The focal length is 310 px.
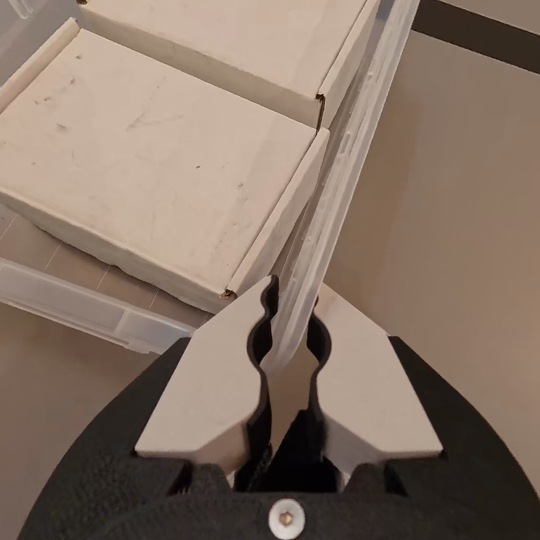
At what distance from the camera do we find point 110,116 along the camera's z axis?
0.172m

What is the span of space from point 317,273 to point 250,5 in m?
0.178

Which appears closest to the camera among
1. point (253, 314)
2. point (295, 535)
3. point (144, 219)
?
point (295, 535)

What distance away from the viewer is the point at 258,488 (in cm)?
15.4

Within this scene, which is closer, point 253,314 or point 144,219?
point 253,314

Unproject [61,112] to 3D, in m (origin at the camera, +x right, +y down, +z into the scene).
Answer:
(-0.102, -0.076, 0.172)

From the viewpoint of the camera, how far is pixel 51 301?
0.146 meters

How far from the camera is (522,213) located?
0.223 m

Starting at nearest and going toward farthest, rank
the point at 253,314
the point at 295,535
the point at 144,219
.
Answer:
the point at 295,535, the point at 253,314, the point at 144,219

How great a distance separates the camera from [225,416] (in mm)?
67

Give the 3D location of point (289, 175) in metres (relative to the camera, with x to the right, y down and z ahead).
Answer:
(0.011, -0.046, 0.162)

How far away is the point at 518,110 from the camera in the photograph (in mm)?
259

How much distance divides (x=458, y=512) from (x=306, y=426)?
0.427 ft

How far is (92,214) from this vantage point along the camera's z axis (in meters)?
0.151

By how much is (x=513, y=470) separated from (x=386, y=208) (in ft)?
0.632

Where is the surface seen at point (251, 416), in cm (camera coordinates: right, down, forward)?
(-0.4, 3.4, 6.7)

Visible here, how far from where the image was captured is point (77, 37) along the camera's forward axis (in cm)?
19.1

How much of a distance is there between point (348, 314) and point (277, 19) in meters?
0.186

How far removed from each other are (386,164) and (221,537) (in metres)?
0.247

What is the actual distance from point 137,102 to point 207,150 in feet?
0.151

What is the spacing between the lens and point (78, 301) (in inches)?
5.74
